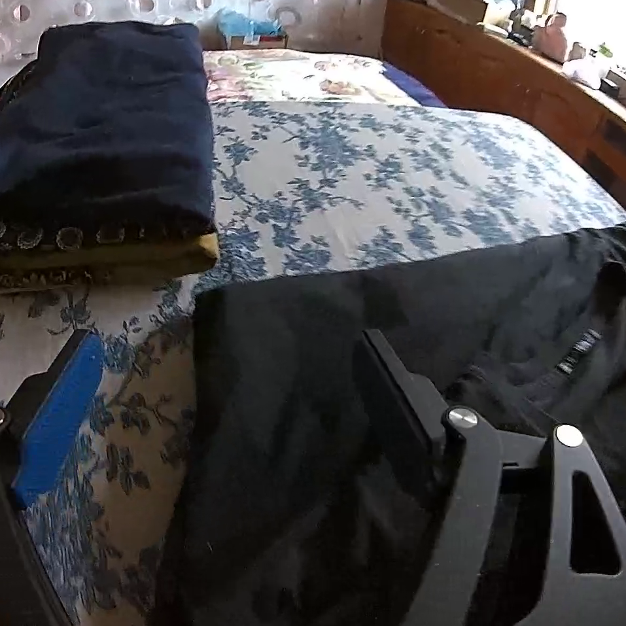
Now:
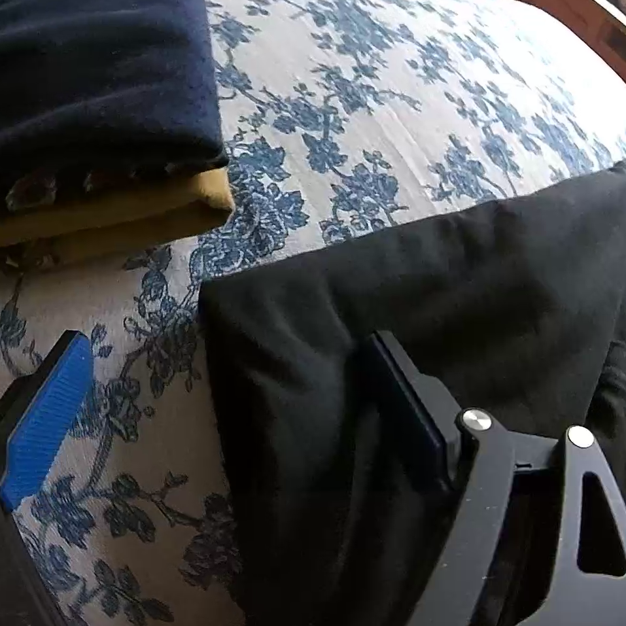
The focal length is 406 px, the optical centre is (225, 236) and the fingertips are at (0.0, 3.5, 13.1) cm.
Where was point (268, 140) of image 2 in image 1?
[249, 227]
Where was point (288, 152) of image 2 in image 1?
[261, 234]
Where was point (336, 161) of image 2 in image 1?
[291, 241]
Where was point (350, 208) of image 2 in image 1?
[295, 269]
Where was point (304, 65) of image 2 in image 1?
[284, 178]
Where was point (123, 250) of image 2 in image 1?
[152, 278]
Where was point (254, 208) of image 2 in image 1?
[234, 264]
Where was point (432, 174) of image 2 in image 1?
[358, 251]
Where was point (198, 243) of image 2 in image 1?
[198, 280]
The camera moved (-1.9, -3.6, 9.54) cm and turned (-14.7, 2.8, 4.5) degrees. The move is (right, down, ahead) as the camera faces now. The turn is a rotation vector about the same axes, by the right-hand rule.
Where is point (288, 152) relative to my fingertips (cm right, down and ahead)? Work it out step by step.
Match in image 1: (261, 234)
Lens distortion: small
Without the rotation = (261, 234) rotated by (14.7, -2.8, -4.5) degrees = (237, 125)
Parallax in x = 237 - 288 = -51 px
Pixels from centre = 237 - 225 = 12 px
Depth = (focal length * move right - pixels from centre * move ahead) / parallax = (406 * (-1.9) - 12 * 9.54) / (-51) = (-771.4 - 114.48) / (-51) = -885.88 / (-51) = 17.4 cm
Right of the camera = (x - centre x) * depth / focal length = (288 - 225) * 17.4 / 406 = 2.7 cm
Down from the camera = (y - centre y) * depth / focal length = (152 - 236) * 17.4 / 406 = -3.6 cm
Offset = (right, down, depth) - fingertips = (2.7, -3.6, 17.4) - (0.0, 3.5, 13.1) = (2.7, -7.1, 4.3) cm
Would the fingertips close on that exact spot? no
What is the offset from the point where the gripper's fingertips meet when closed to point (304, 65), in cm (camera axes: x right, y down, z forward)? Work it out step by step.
Match in image 1: (284, 178)
Lens distortion: too large to triangulate
Estimated depth ≈ 20.6 cm
Right of the camera ≈ 4.3 cm
Down from the camera ≈ -9.4 cm
Offset = (right, down, depth) - fingertips = (4.3, -9.4, 20.6) - (0.0, 3.5, 13.1) = (4.3, -12.9, 7.5) cm
Would the fingertips close on that exact spot? no
